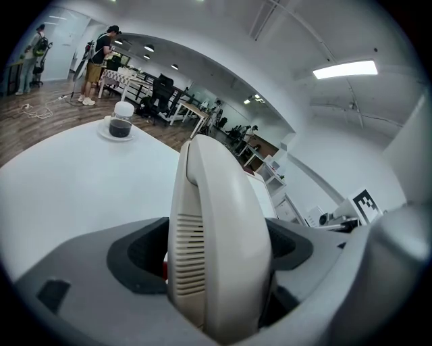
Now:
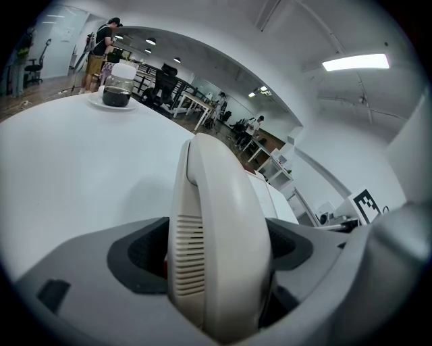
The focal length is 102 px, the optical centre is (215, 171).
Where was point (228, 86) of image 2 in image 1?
[224, 93]
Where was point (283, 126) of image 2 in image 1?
[277, 132]
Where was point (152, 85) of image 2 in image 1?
[150, 93]
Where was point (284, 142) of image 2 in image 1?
[277, 148]
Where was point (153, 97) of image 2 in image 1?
[150, 106]
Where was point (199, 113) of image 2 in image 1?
[195, 120]
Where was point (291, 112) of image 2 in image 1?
[283, 119]
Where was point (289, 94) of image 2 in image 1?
[281, 102]
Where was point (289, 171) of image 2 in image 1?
[282, 176]
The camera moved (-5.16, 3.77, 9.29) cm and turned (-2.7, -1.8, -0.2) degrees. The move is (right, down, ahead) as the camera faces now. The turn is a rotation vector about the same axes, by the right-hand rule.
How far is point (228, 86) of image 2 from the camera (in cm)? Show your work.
Match in image 1: (224, 93)
Lens distortion: too large to triangulate
Depth: about 476.7 cm
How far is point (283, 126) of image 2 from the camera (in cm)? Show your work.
Match in image 1: (277, 132)
Lens distortion: too large to triangulate
Depth: about 366.0 cm
